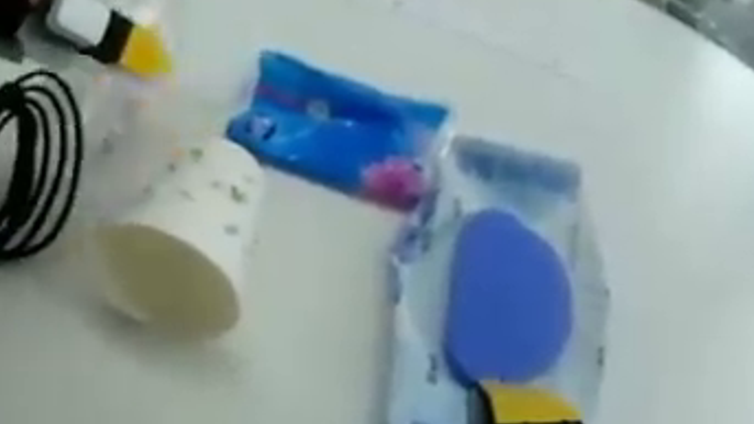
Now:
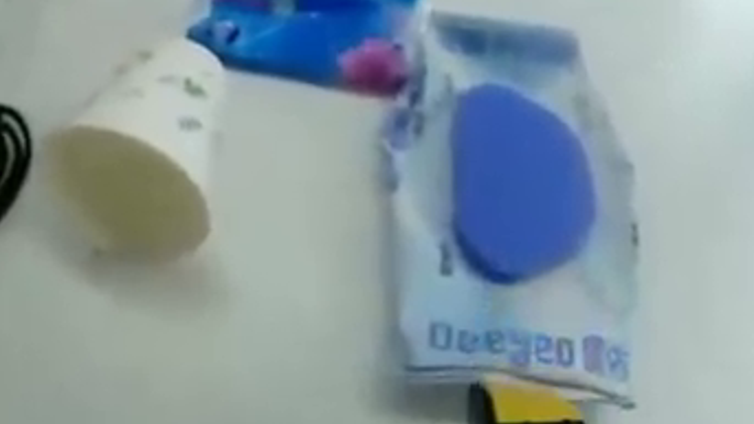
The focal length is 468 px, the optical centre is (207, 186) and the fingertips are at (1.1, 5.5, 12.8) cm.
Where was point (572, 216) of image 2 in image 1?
[549, 336]
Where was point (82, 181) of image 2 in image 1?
[129, 264]
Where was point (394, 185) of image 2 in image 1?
[397, 298]
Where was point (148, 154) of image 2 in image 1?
[194, 255]
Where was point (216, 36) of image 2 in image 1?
[254, 132]
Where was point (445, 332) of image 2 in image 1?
out of view
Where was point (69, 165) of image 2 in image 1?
[119, 249]
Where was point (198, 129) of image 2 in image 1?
[239, 235]
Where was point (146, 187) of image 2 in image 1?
[186, 276]
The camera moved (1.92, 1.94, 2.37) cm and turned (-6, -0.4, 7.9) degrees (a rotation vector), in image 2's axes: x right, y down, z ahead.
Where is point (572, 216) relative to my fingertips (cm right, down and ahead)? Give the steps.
In image 1: (549, 336)
Lens distortion: too large to triangulate
Estimated depth ~ 15.4 cm
Right of the camera ~ 15.6 cm
Down from the camera ~ 1.3 cm
From the fingertips = (right, down, depth) - fingertips = (15.6, 1.3, 15.4) - (1.1, 5.5, 12.8) = (14.5, -4.2, 2.6) cm
Is that point where the fingertips would close? no
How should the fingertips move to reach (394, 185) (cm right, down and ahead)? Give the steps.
In image 1: (397, 298)
Lens distortion: too large to triangulate
Estimated depth ~ 18.7 cm
Right of the camera ~ 7.9 cm
Down from the camera ~ 0.0 cm
From the fingertips = (right, down, depth) - fingertips = (7.9, 0.0, 18.7) - (1.1, 5.5, 12.8) = (6.8, -5.5, 5.9) cm
Is that point where the fingertips would close? no
